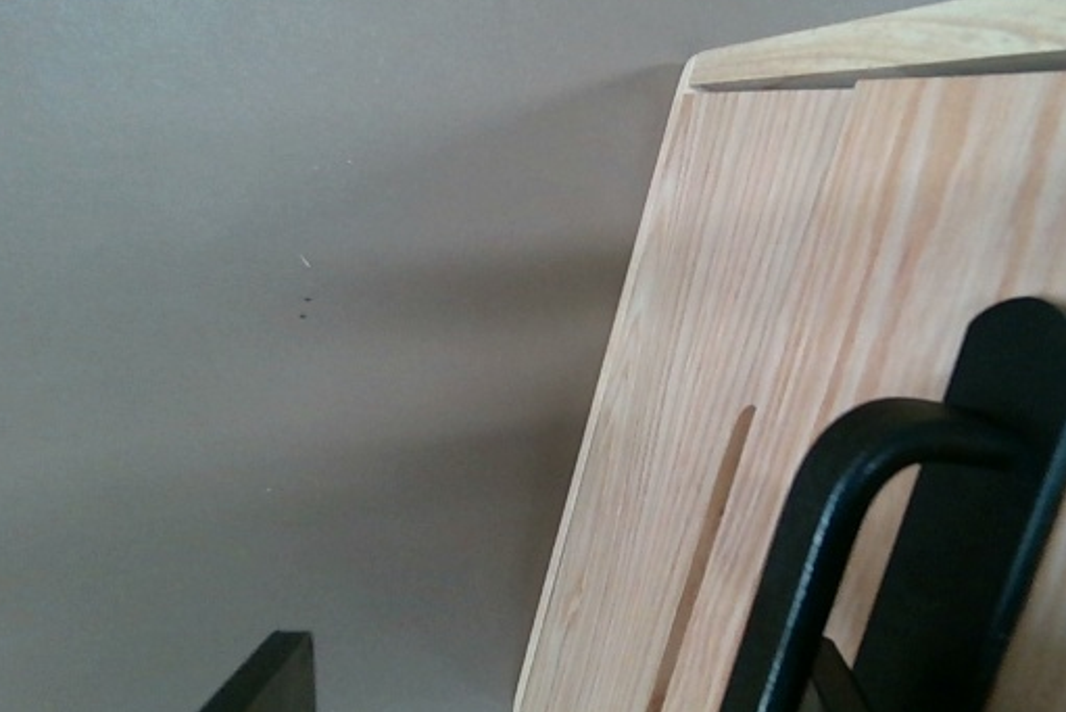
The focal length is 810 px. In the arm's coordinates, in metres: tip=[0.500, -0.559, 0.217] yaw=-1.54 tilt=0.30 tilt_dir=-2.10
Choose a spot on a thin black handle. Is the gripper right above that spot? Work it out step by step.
Thin black handle: pixel (810, 566)
Going straight down, the gripper lands at: (455, 320)
Error right in the image ≈ 0.032 m
Error up in the image ≈ 0.032 m (measured in the arm's xy plane; from this camera angle, the point appears below the landing spot)
Image right, in the arm's axes = (cos(yaw), sin(yaw)) = (cos(-1.54), sin(-1.54)) = (0.031, -1.000)
Image up, in the arm's axes = (-sin(yaw), cos(yaw)) = (1.000, 0.031)
Move = error right × image right + error up × image up = 0.032 × (0.031, -1.000) + 0.032 × (1.000, 0.031) = (0.033, -0.031) m
New position = tip + move = (0.500, -0.559) + (0.033, -0.031) = (0.533, -0.590) m
Distance to move = √(0.033² + (-0.031)²) = 0.045 m
Lined up (within 0.02 m)? 0.045 ≥ 0.02, so no
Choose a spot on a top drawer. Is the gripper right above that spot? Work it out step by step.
Top drawer: pixel (833, 232)
Going straight down, the gripper lands at: (455, 320)
Error right in the image ≈ 0.082 m
Error up in the image ≈ 0.065 m
Image right, in the arm's axes = (cos(yaw), sin(yaw)) = (cos(-1.54), sin(-1.54)) = (0.031, -1.000)
Image up, in the arm's axes = (-sin(yaw), cos(yaw)) = (1.000, 0.031)
Move = error right × image right + error up × image up = 0.082 × (0.031, -1.000) + 0.065 × (1.000, 0.031) = (0.068, -0.080) m
New position = tip + move = (0.500, -0.559) + (0.068, -0.080) = (0.568, -0.639) m
Distance to move = √(0.068² + (-0.080)²) = 0.105 m
Lined up (within 0.02 m)? 0.105 ≥ 0.02, so no
